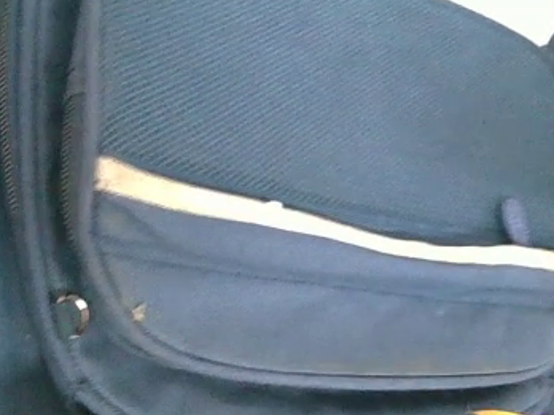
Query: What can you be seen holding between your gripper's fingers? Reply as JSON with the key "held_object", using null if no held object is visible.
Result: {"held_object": null}
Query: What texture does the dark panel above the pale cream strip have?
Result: fine diagonal ribbing
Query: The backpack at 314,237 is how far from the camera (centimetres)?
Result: approximately 19.9 centimetres
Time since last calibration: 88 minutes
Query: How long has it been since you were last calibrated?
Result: 88 minutes
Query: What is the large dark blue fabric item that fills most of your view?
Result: a backpack or similar bag
